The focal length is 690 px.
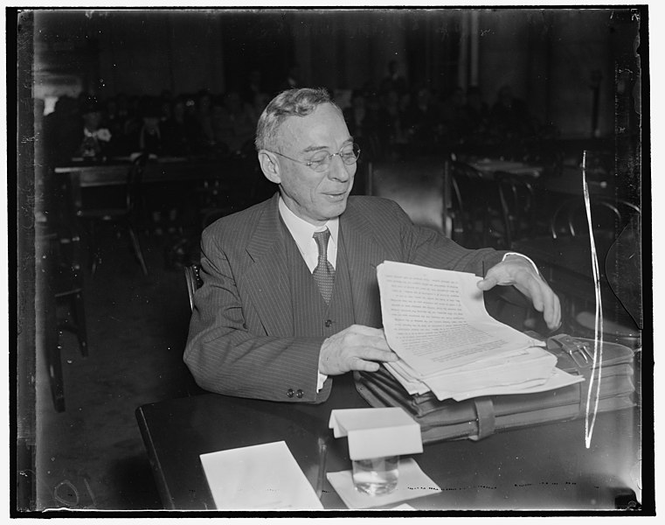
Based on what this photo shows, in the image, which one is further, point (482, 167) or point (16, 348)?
point (482, 167)

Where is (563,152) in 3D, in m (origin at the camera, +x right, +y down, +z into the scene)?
(2.18, -1.04, 6.48)

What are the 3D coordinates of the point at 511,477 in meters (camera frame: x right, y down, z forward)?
(0.35, 0.42, 1.35)

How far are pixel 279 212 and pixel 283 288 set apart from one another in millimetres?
252

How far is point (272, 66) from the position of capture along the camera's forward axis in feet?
7.61

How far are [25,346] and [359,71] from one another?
181cm

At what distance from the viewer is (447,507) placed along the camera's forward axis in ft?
4.36

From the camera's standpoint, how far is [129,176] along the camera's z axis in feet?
18.3

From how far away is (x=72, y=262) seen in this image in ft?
13.2

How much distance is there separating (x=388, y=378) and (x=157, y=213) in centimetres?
475

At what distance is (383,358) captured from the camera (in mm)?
1491

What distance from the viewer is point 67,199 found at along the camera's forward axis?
4309mm

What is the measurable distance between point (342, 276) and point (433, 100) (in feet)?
26.2

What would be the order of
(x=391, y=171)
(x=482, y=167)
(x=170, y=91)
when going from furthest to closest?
(x=482, y=167), (x=170, y=91), (x=391, y=171)

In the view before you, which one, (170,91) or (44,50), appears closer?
(44,50)

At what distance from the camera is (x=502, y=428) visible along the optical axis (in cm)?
141

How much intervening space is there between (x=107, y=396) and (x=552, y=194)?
3859 millimetres

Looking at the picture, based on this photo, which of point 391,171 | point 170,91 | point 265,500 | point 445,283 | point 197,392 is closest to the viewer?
point 265,500

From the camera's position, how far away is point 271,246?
1990mm

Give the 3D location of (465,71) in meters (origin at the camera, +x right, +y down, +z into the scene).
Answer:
(1.70, -2.45, 8.80)

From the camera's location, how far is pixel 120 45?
6.33ft

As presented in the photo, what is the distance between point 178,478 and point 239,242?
2.59 feet

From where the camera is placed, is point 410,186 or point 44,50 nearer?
point 44,50
